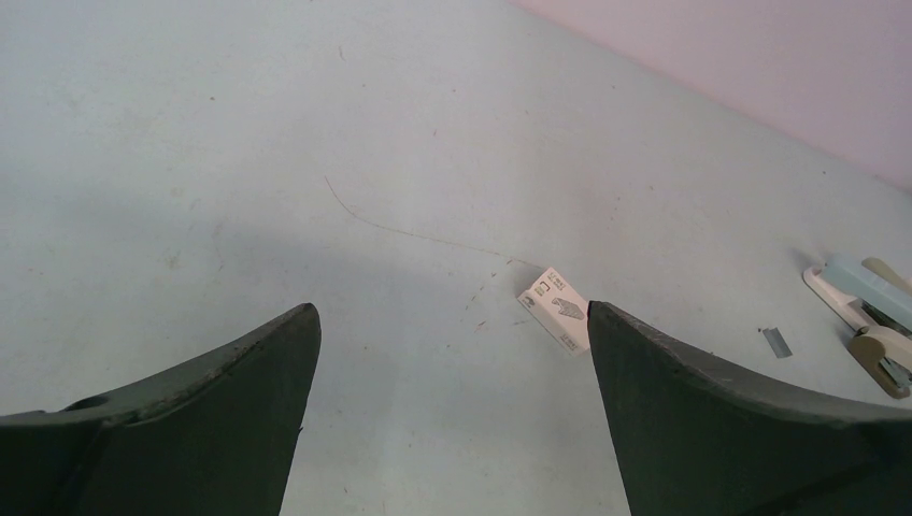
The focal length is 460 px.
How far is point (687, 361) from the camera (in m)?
0.094
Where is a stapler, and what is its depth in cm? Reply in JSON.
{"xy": [863, 289], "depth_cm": 44.3}
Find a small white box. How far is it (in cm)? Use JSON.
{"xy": [552, 301], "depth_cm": 30.2}
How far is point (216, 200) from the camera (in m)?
0.269
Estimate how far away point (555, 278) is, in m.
0.313
